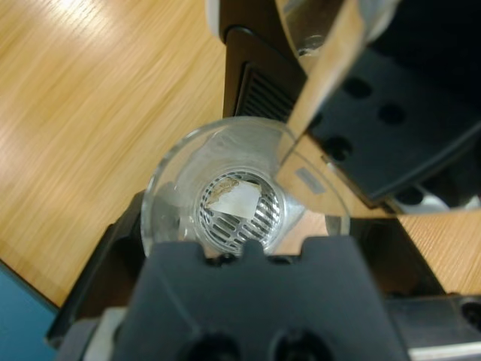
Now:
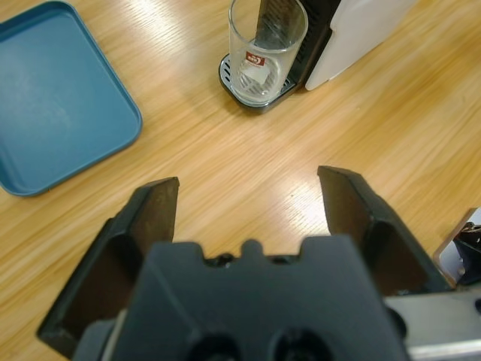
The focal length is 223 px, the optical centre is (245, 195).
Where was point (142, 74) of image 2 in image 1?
[50, 242]
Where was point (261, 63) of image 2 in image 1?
hidden
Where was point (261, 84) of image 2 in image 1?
hidden
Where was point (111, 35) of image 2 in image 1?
out of view
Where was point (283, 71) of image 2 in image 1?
hidden
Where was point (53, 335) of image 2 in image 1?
on the gripper
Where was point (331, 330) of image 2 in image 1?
on the gripper
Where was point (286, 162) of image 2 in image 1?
hidden
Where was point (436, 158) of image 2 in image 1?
out of view
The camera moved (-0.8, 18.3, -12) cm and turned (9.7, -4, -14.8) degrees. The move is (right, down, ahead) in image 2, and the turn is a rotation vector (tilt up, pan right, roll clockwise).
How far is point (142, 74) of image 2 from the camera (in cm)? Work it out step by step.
Match in image 1: (50, 242)
Lens distortion: small
With the camera's turn undone = (50, 242) rotated by (-9.7, 4, 14.8) degrees = (61, 230)
Shift in y = 230 - 74 = 156 px
Pixels from centre = 230 - 195 = 35 px
Depth = (focal length * move down - pixels from centre * move ahead) / shift = (223 * 18.3 - 35 * (-12)) / 156 = (4080.9 - (-420)) / 156 = 4500.9 / 156 = 28.9 cm
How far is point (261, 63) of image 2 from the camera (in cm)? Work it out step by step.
Match in image 1: hidden, so can't triangulate
Depth ~ 20.4 cm
